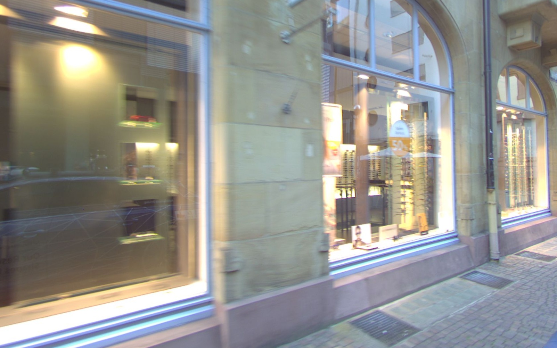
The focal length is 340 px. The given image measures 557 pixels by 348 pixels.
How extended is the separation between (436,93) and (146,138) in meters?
4.47

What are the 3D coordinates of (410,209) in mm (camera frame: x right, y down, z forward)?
(2298, 585, 5921)

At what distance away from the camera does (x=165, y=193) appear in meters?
2.89

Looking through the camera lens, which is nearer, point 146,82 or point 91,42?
point 91,42

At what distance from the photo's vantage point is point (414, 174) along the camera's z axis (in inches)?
213

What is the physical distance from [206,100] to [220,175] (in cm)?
61

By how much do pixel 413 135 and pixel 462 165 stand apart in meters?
0.84

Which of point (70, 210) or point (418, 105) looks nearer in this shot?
point (418, 105)

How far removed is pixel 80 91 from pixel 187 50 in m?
0.83

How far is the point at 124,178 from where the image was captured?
9.04 ft

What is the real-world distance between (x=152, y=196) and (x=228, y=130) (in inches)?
32.7

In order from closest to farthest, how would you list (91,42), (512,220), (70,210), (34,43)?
1. (34,43)
2. (91,42)
3. (512,220)
4. (70,210)

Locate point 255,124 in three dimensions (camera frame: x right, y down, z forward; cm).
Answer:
(-18, -39, 281)

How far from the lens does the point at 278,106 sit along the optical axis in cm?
293

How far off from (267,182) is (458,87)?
3.74m

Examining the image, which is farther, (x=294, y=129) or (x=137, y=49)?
(x=294, y=129)

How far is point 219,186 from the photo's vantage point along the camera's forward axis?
2.70m

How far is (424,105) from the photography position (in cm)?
524

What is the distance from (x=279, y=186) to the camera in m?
2.92

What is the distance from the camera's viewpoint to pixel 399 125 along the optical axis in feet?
14.0

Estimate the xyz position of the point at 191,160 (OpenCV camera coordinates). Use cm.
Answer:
(-74, -11, 297)

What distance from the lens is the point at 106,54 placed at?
2634 mm

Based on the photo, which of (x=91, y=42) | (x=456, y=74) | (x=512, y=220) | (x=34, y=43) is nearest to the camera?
(x=34, y=43)
